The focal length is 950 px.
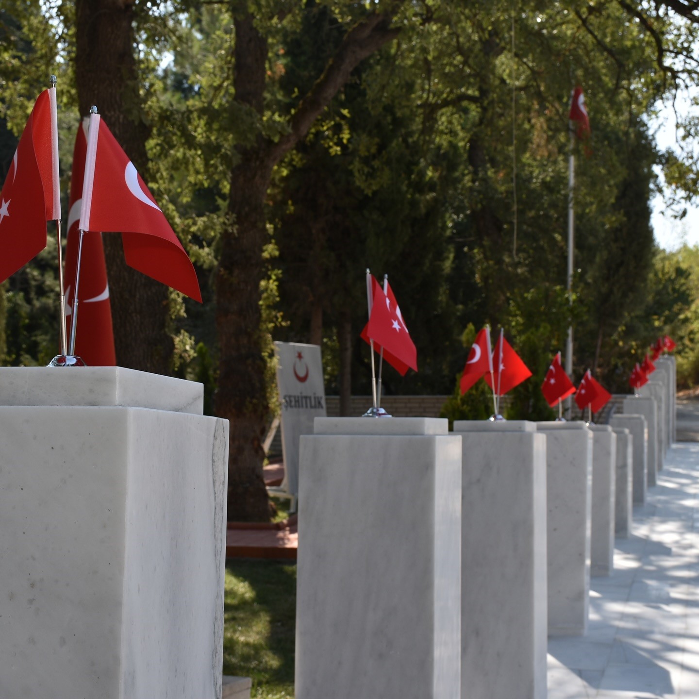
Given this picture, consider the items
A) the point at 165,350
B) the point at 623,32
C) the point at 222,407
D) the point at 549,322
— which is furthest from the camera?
the point at 549,322

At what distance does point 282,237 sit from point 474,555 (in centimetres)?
1580

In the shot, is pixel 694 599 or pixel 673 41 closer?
pixel 694 599

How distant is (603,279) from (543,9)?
447 inches

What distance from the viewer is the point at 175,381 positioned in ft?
8.50

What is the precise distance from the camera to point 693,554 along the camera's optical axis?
999 centimetres

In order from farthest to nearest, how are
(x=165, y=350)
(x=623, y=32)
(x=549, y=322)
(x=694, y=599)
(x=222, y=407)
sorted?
(x=549, y=322) > (x=623, y=32) > (x=222, y=407) > (x=165, y=350) > (x=694, y=599)

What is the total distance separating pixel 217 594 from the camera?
9.20 ft

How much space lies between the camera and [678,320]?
1134 inches

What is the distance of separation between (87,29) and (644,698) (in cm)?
825

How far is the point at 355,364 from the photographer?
23734mm

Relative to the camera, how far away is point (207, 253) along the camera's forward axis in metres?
13.0

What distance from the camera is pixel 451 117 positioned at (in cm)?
2020

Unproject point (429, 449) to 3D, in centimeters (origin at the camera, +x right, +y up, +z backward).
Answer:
(31, -39, -366)

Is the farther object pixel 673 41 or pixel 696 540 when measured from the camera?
pixel 673 41

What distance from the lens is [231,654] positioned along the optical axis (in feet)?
21.8

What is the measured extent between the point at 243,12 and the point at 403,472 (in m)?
8.69

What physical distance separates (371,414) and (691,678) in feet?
10.4

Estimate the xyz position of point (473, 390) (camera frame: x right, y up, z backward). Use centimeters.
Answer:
(194, -64, -1490)

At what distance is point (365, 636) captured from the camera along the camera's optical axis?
370 cm

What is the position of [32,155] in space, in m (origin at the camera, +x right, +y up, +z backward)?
(-0.99, 0.60, -2.95)

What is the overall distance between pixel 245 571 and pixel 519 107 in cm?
945

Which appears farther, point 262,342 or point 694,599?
point 262,342
